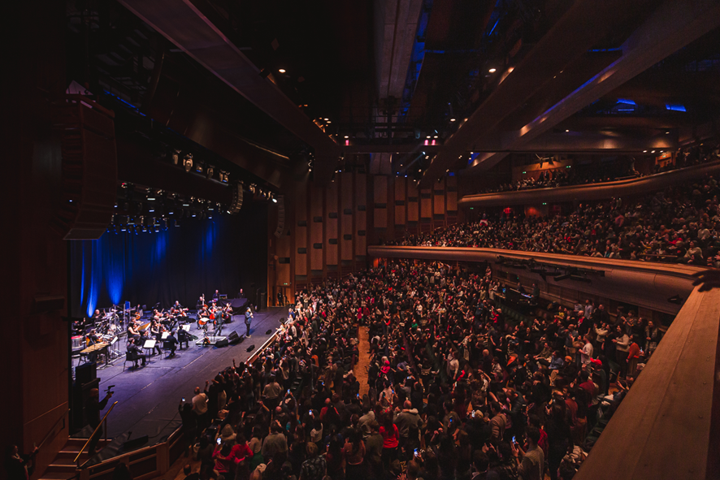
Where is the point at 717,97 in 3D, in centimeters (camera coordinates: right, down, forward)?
(1155, -462, 1211)

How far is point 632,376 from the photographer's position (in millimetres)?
7391

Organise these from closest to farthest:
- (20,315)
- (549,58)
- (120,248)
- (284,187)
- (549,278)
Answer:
(20,315) < (549,58) < (549,278) < (120,248) < (284,187)

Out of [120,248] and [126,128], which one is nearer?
[126,128]

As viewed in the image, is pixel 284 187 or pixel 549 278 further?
pixel 284 187

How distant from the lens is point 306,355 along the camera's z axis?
30.1 feet

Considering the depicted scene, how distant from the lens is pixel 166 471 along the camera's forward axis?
21.5 ft

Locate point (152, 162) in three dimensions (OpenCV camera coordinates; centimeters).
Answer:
(-515, -192, 930)

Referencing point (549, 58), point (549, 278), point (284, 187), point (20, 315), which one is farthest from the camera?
point (284, 187)

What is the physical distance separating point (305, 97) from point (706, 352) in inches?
408

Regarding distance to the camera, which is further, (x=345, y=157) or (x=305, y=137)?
(x=345, y=157)

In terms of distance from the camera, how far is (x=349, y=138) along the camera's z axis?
14.3 m

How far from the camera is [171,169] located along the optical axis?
10.2m

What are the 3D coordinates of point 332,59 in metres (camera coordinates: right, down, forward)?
(-0.89, -5.92, 12.29)

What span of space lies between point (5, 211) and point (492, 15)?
10.5 meters

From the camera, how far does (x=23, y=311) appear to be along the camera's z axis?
18.8 ft

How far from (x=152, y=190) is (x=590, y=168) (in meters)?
18.3

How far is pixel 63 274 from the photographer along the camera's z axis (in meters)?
6.45

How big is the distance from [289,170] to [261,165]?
558 centimetres

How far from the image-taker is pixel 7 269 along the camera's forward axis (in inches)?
219

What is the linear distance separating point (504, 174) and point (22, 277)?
968 inches

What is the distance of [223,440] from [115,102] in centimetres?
694

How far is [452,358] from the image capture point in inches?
309
